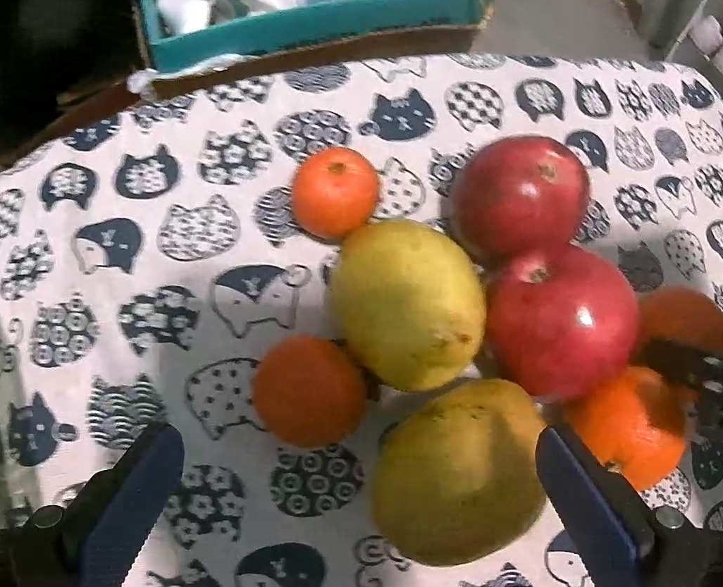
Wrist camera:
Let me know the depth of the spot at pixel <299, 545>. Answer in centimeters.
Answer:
17
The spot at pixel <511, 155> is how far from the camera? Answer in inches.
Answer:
7
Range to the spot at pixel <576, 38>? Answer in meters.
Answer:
0.94
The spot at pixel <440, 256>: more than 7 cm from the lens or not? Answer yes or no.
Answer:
yes
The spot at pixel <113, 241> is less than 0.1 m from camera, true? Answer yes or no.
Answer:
no
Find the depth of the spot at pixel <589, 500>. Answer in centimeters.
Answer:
8
